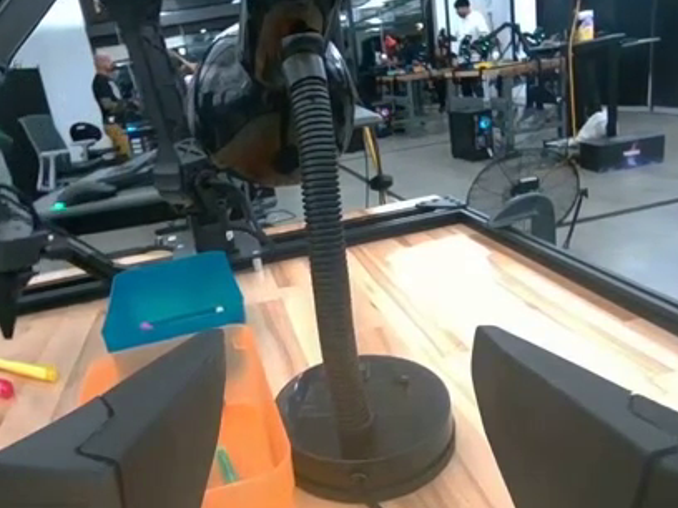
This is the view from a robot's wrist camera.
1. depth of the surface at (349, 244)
79.1 centimeters.
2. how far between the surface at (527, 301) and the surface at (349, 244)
About 29.7 centimeters apart.
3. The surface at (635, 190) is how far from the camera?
Roughly 359.2 centimeters from the viewpoint.
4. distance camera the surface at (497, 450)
Close to 9.7 centimeters.
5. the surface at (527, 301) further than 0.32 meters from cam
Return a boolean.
true
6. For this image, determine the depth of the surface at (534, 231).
About 74.8 centimeters.
